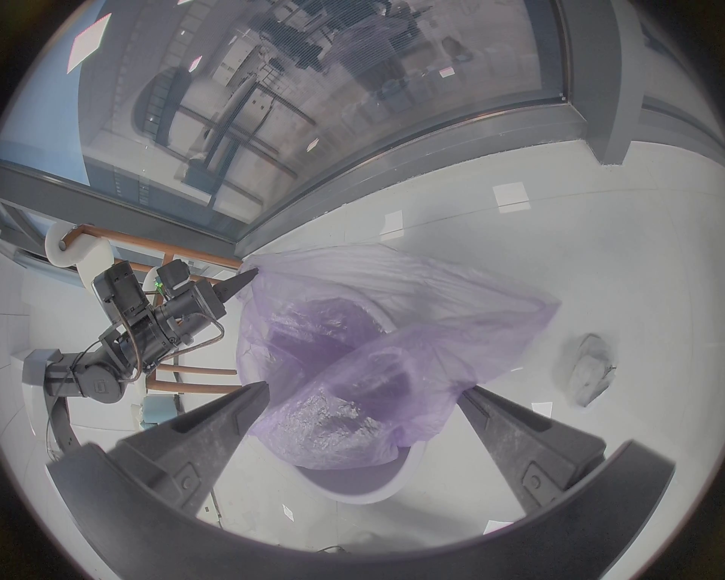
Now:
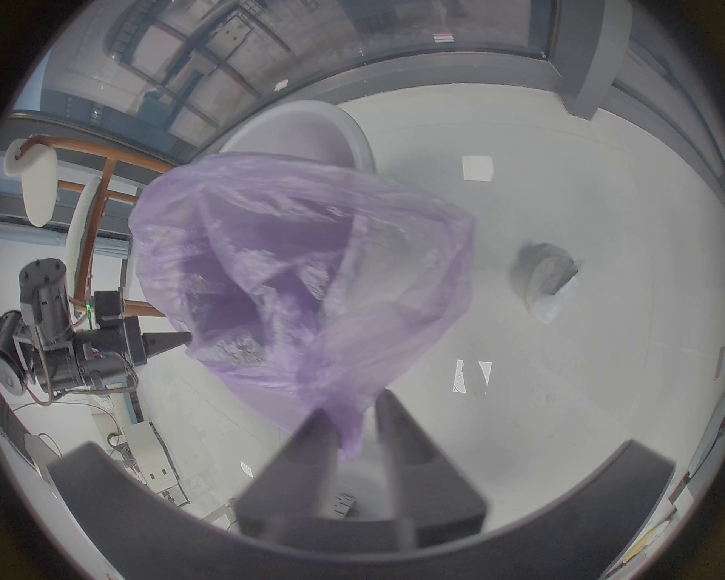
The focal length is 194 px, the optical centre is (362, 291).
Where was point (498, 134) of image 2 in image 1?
[535, 214]
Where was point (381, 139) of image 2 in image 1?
[421, 234]
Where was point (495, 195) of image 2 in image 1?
[537, 290]
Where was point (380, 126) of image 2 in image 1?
[418, 218]
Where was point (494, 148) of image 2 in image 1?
[534, 233]
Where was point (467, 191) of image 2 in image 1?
[510, 289]
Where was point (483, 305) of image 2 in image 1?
[526, 401]
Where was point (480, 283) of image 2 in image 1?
[524, 382]
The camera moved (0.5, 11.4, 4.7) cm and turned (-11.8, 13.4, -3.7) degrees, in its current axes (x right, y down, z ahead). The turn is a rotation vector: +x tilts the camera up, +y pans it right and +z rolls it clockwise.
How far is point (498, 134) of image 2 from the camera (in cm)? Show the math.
In image 1: (535, 214)
Lens distortion: too large to triangulate
Estimated depth ≈ 25.6 cm
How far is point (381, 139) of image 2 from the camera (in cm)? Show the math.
In image 1: (421, 234)
Lens distortion: too large to triangulate
Estimated depth ≈ 33.8 cm
